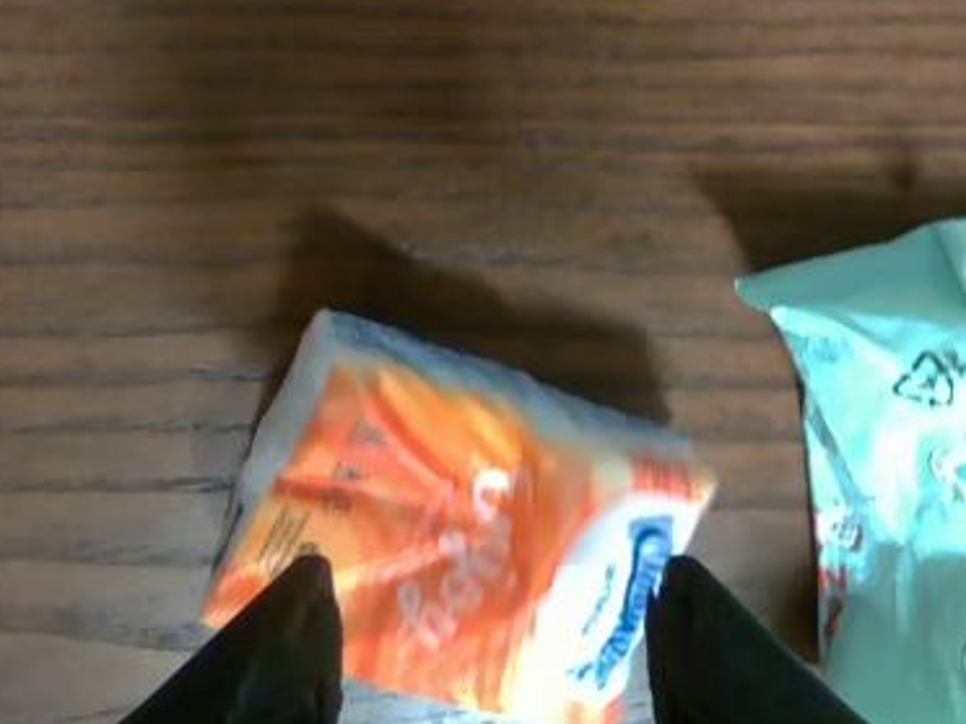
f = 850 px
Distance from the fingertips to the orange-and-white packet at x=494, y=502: 0.04 meters.
